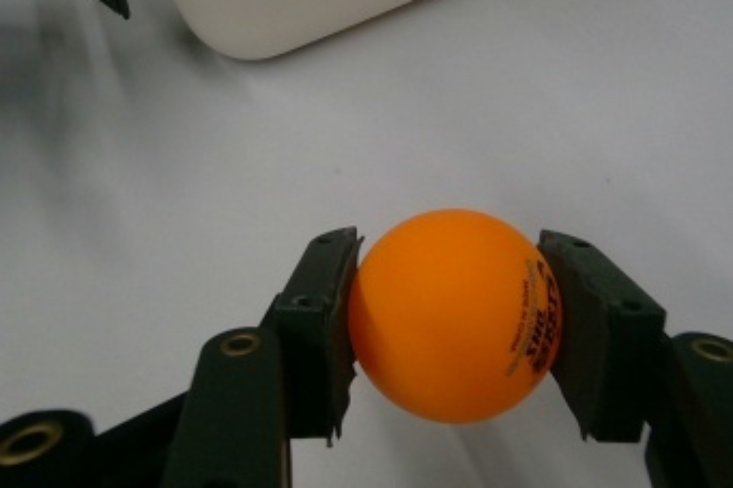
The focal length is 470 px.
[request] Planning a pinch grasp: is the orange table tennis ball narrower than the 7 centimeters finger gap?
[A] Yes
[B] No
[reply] A
